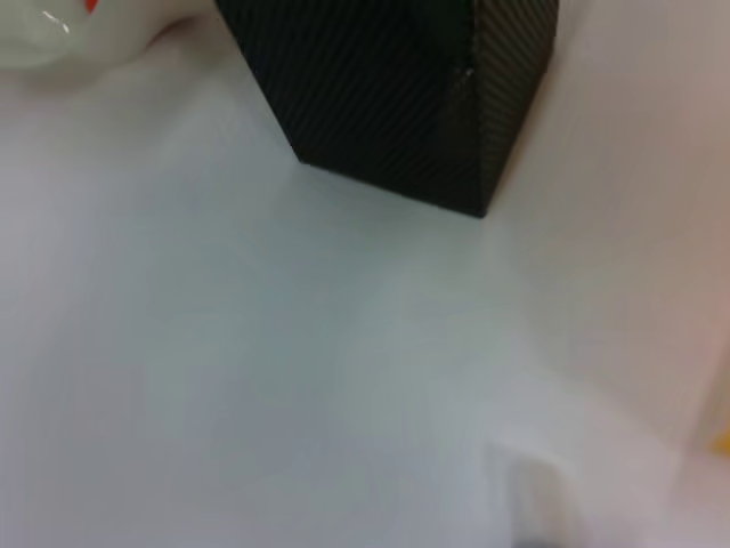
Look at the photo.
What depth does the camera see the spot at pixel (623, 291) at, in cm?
20.9cm.

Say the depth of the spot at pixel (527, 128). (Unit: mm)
234mm.

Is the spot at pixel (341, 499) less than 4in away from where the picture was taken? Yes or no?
No.

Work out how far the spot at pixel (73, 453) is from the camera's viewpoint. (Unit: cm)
22.3cm.

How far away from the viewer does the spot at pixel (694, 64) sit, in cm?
23.1cm.

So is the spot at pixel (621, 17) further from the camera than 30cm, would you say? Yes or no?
No.

